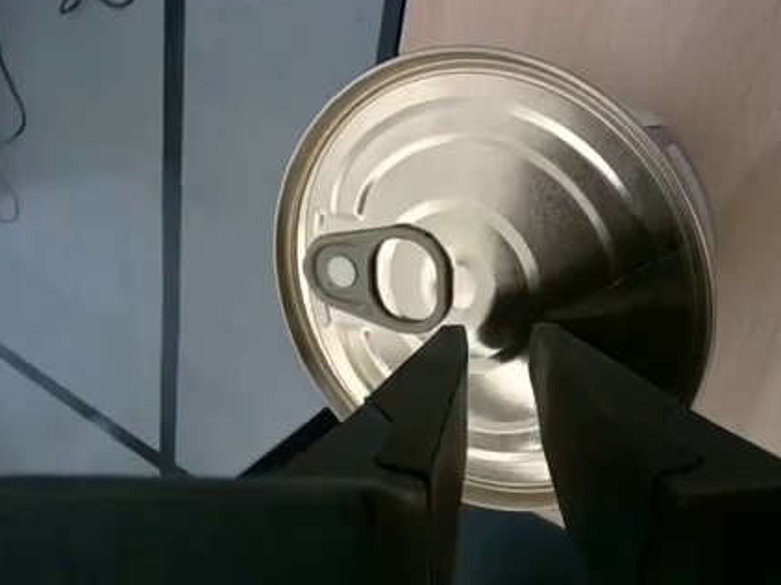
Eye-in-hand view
For the fingertips to be even with the can located at (471, 149), the arm must advance 16 millimetres.
The lateral offset of the can located at (471, 149) from the gripper fingertips is 5 millimetres left.
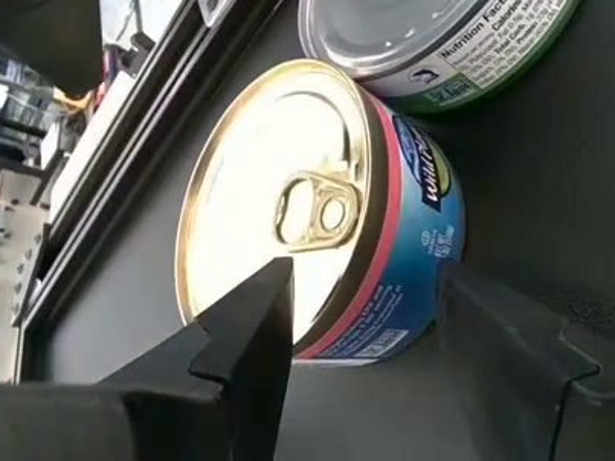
For the fingertips to be even with the can located at (324, 186), the arm must advance 10 millimetres.
The lateral offset of the can located at (324, 186) from the gripper fingertips is 10 millimetres left.
